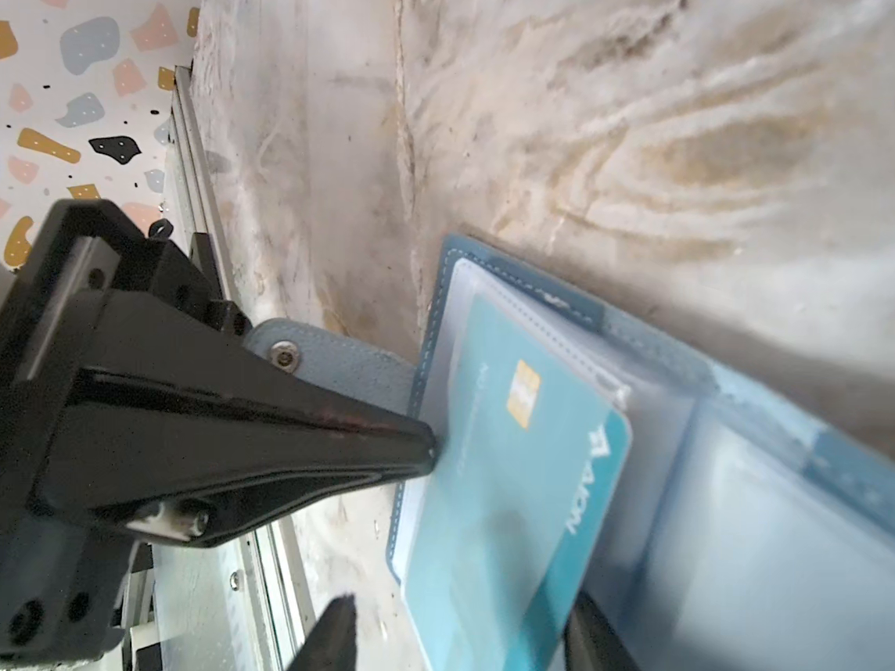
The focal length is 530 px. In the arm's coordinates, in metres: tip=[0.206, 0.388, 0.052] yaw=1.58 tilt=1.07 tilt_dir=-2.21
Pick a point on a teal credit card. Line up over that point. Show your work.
Teal credit card: pixel (535, 434)
Spot straight below the gripper: (512, 603)
Offset right in the picture: about 0.006 m
Offset up in the picture: about 0.031 m
Picture right, in the arm's axes = (cos(yaw), sin(yaw)) = (cos(1.58), sin(1.58)) = (-0.009, 1.000)
Picture up, in the arm's axes = (-sin(yaw), cos(yaw)) = (-1.000, -0.009)
Move = offset right * picture right + offset up * picture up = 0.006 * (-0.009, 1.000) + 0.031 * (-1.000, -0.009) = (-0.031, 0.006) m
Target = tip + move = (0.206, 0.388) + (-0.031, 0.006) = (0.175, 0.394) m
Length of the move = sqrt((-0.031)^2 + 0.006^2) = 0.032 m
Lined up already (within 0.02 m)? 0.032 >= 0.02, so no
